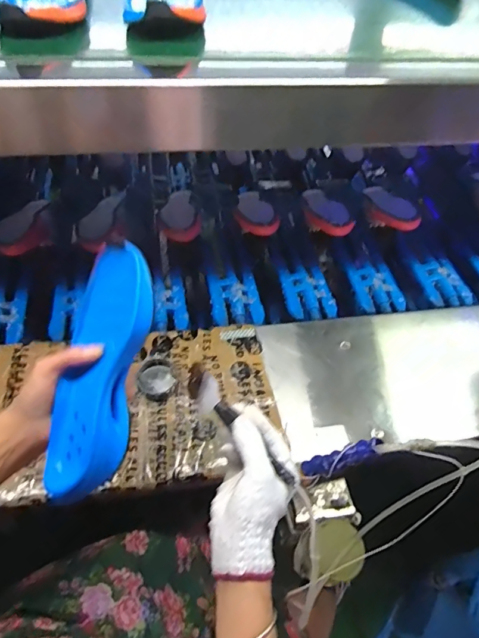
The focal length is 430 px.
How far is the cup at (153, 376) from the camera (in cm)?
64.3
